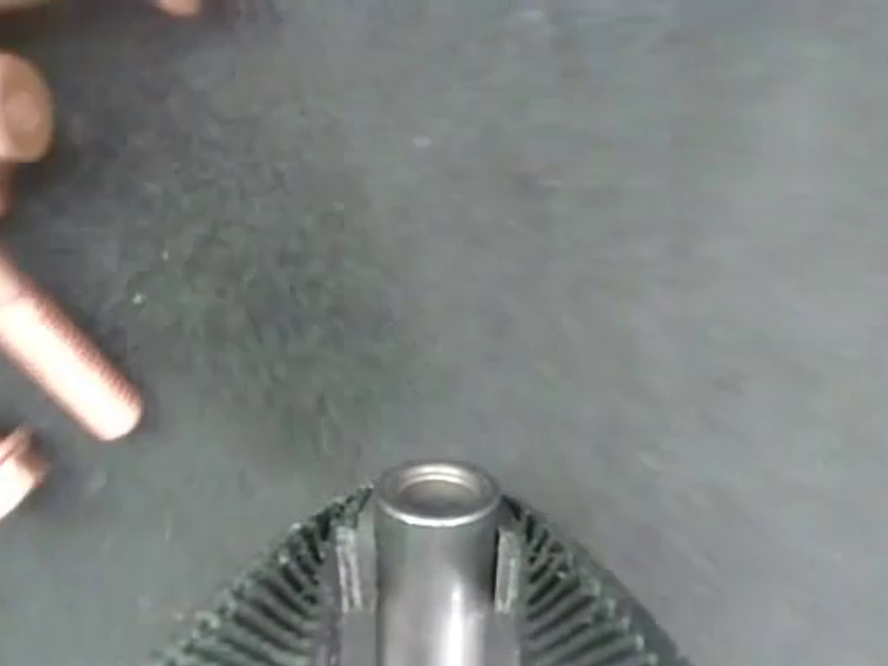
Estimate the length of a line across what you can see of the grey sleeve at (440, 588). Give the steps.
Physical size ≈ 1.8 cm
Edges: (378, 588), (495, 588)
Size in pixels = 495 − 378 = 117 px
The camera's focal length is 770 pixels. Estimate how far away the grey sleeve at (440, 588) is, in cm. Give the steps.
Depth = focal length × physical size / size in pixels = 770 × 1.8 / 117 = 11.8 cm
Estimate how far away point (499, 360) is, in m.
0.137
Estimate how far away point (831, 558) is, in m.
0.157
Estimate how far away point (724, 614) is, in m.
0.166
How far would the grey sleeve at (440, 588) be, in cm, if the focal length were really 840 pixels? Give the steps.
Depth = focal length × physical size / size in pixels = 840 × 1.8 / 117 = 12.9 cm
